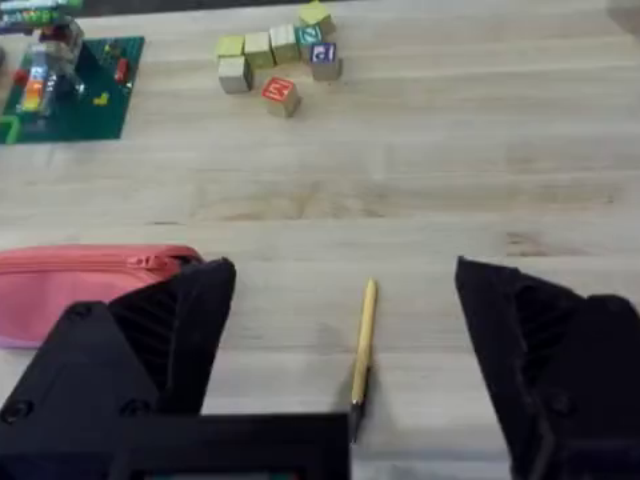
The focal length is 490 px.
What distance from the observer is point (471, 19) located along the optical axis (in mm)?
584

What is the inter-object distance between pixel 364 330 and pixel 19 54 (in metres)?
0.59

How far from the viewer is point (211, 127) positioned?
57.1cm

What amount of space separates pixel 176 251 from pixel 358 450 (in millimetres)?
231

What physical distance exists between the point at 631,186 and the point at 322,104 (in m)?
0.34

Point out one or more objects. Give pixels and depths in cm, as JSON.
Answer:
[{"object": "yellow pen", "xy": [364, 339], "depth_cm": 44.2}]

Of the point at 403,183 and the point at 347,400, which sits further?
the point at 403,183

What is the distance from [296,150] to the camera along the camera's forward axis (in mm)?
542

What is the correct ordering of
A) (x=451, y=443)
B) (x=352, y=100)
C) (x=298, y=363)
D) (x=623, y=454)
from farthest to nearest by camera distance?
(x=352, y=100) > (x=298, y=363) > (x=451, y=443) > (x=623, y=454)

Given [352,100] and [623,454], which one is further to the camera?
[352,100]

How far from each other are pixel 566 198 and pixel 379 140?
7.88 inches

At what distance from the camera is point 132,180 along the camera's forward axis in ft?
1.83

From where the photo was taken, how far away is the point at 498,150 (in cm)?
50.7

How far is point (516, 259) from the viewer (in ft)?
1.50

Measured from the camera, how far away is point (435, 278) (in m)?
0.46

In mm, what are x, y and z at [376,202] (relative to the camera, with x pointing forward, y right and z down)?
(503, 59, -40)

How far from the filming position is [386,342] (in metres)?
0.45

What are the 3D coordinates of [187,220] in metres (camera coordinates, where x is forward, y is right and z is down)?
(0.526, -0.141, -0.021)
